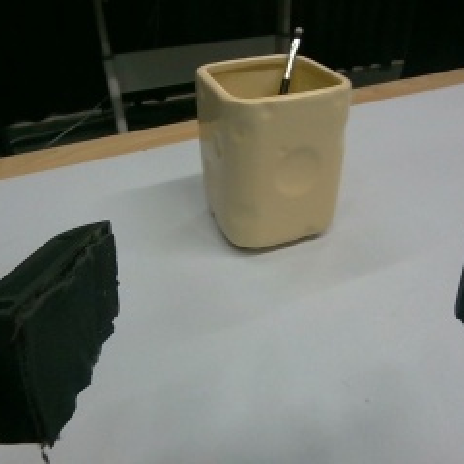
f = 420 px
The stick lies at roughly 29.6 cm from the camera.
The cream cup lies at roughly 24.7 cm from the camera.
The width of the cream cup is 9.5 cm.
